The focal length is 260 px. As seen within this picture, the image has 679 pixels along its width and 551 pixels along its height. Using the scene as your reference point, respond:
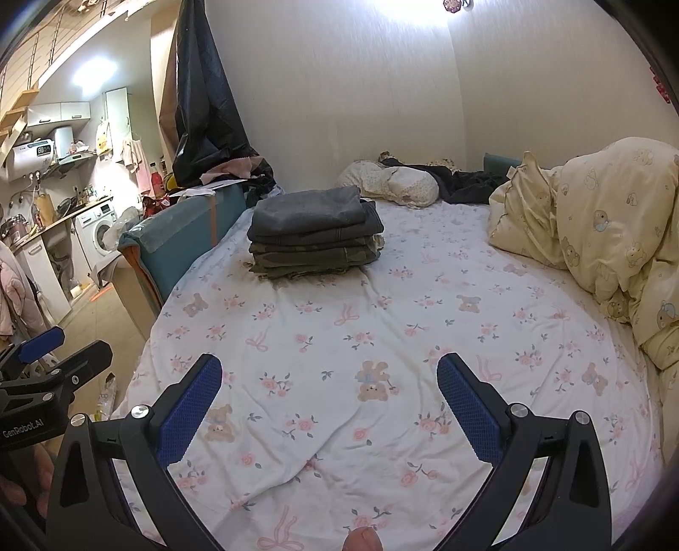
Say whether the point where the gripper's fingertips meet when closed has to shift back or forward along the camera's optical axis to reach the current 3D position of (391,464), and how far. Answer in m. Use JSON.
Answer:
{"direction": "forward", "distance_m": 0.113}

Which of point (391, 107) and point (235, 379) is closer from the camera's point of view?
point (235, 379)

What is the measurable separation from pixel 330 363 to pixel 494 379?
0.255m

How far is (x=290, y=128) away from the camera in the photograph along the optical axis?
55.95 inches

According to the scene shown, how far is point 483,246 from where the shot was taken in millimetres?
660

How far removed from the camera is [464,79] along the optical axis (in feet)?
3.828

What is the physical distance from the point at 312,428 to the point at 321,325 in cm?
21.4

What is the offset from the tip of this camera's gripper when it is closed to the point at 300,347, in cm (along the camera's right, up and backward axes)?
(-5.1, -7.7, -31.1)

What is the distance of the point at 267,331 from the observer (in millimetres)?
484

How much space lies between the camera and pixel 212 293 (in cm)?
59.5

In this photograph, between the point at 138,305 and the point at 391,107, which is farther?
the point at 391,107

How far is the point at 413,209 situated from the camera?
1052 mm

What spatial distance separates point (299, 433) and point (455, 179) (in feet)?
4.370

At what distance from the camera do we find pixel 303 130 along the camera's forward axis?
143.2cm

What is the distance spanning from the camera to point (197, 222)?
0.755 metres

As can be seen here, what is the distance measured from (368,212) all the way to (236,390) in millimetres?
447

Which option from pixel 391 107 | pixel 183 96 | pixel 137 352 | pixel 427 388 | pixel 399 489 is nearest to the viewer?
pixel 399 489

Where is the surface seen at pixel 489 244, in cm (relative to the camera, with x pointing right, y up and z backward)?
(47.7, 11.2, -66.7)

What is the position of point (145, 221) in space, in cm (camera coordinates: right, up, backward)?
(-45.5, 14.9, -52.0)

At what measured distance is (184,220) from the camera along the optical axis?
666 millimetres

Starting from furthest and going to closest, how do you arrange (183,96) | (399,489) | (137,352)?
(137,352) → (183,96) → (399,489)

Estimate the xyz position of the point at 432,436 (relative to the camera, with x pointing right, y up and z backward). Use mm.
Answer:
(127, -190, -264)

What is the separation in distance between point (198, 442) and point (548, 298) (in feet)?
2.286

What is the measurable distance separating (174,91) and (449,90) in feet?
5.452

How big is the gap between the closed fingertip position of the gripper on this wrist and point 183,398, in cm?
7.6

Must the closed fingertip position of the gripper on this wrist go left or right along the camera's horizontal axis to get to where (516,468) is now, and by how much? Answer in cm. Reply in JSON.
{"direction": "right", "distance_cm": 4.6}

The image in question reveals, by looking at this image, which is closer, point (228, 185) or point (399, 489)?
point (399, 489)
